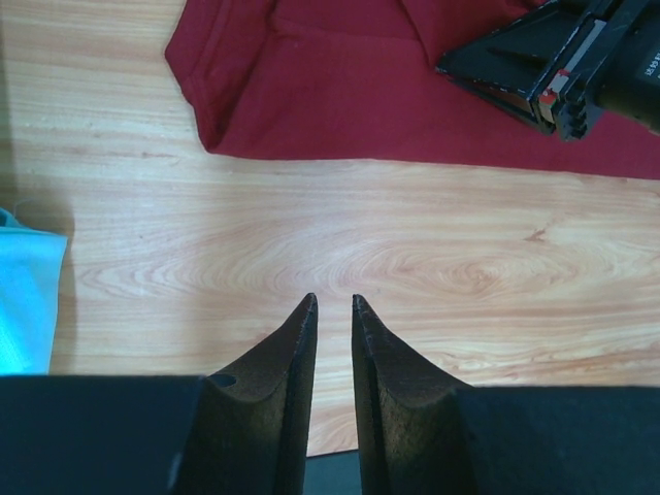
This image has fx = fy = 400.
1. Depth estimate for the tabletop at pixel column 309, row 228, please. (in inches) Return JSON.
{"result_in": 12.0}
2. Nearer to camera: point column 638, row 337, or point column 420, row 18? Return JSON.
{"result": "point column 420, row 18"}
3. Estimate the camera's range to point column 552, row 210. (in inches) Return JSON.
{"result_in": 14.7}
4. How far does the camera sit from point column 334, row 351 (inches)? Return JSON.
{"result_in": 13.3}
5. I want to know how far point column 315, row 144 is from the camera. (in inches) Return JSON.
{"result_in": 11.2}
